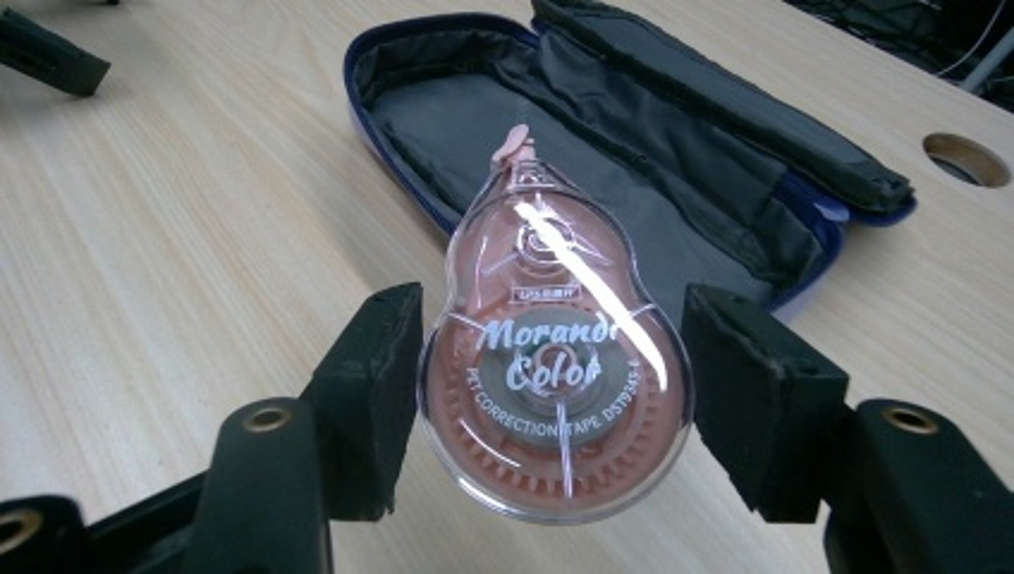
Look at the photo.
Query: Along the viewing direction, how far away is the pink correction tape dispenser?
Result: I'd say 84 mm.
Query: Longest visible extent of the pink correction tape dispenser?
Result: 61 mm or so.
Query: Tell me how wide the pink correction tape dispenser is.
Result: Around 43 mm across.
